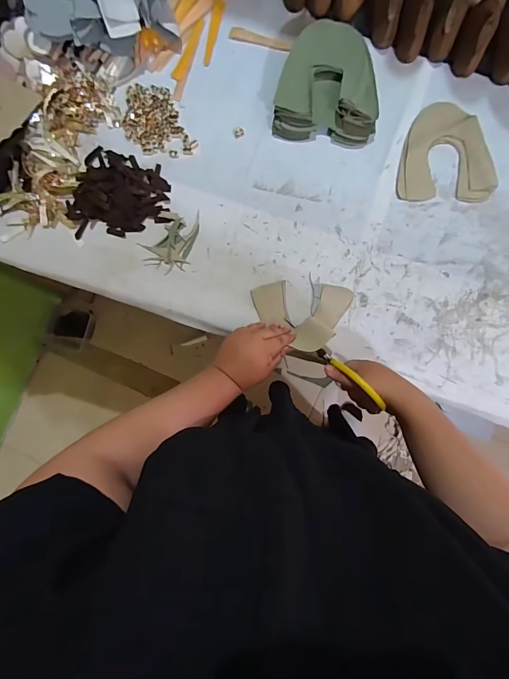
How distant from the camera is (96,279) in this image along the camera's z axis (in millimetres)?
625

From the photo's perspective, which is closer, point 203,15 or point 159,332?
point 203,15

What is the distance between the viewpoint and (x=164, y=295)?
61.4 centimetres

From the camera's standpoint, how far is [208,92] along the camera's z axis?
0.66 metres

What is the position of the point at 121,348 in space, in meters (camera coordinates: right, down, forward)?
(-0.521, 0.039, 1.408)

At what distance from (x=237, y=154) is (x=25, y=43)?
0.40 metres

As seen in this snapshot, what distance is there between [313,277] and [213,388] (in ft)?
0.88

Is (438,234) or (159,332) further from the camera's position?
(159,332)

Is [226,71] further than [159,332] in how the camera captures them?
No

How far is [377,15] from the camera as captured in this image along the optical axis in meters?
0.62

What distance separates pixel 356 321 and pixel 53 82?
2.171 feet

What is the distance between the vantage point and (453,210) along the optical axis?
0.61 metres

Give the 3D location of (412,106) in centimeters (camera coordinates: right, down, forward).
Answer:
(27.7, -40.4, 62.6)

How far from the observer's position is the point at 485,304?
59.3 centimetres

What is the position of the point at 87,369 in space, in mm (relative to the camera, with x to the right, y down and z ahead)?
(-663, 122, 1420)

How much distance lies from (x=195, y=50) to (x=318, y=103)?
0.804ft

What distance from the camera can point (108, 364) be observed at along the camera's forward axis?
4.687 feet

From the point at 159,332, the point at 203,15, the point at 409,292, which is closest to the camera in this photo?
the point at 409,292

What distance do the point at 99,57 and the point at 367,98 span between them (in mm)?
466

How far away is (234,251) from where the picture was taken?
621mm

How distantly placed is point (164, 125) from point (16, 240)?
0.33 m

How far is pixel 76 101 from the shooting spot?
2.150ft

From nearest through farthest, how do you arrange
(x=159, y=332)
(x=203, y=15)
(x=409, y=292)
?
(x=409, y=292) → (x=203, y=15) → (x=159, y=332)
